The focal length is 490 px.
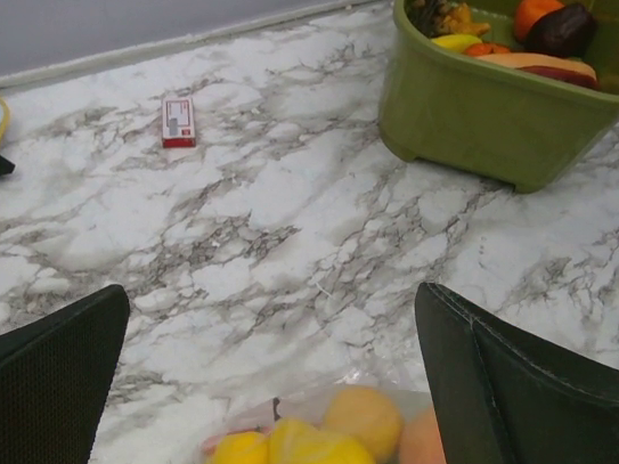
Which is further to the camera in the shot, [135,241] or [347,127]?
[347,127]

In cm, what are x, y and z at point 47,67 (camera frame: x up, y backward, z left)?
(21.0, -61.6, 33.5)

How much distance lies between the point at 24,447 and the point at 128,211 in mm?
451

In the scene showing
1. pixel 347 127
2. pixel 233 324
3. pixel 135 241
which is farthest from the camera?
pixel 347 127

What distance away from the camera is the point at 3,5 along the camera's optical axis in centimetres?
55.0

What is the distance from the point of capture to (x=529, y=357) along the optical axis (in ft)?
0.294

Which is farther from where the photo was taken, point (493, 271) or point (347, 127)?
point (347, 127)

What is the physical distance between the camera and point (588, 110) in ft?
1.567

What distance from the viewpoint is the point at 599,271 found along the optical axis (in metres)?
0.558

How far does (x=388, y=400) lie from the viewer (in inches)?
13.78

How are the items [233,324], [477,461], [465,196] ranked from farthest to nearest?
1. [465,196]
2. [233,324]
3. [477,461]

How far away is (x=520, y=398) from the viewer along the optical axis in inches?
3.42

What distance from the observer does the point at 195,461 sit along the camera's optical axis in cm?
39.3

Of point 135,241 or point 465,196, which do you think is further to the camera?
point 465,196

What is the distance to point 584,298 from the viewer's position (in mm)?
535

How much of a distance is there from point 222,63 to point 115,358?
0.600 m

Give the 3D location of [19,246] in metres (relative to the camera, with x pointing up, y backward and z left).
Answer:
(-0.015, -0.474, 0.285)

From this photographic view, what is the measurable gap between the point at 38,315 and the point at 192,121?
272mm

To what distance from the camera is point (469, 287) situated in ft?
1.712

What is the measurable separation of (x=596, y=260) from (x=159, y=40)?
0.629 meters

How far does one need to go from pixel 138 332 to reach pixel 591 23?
0.665 metres

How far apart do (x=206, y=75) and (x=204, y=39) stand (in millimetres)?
83

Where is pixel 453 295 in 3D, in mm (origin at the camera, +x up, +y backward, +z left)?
(-17, -131, -38)
